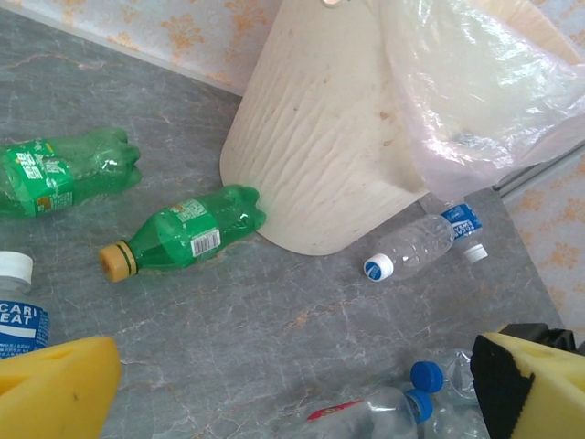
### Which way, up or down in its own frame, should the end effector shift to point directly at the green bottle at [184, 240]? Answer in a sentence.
Go down.

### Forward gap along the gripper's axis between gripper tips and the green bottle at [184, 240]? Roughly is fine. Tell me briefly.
About 20 centimetres along the axis.

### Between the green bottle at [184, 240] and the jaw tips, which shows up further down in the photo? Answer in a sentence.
The jaw tips are further down in the photo.

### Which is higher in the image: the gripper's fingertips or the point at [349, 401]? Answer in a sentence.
In the image, the gripper's fingertips appear higher than the point at [349, 401].

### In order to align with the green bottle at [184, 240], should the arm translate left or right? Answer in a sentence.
The answer is left.

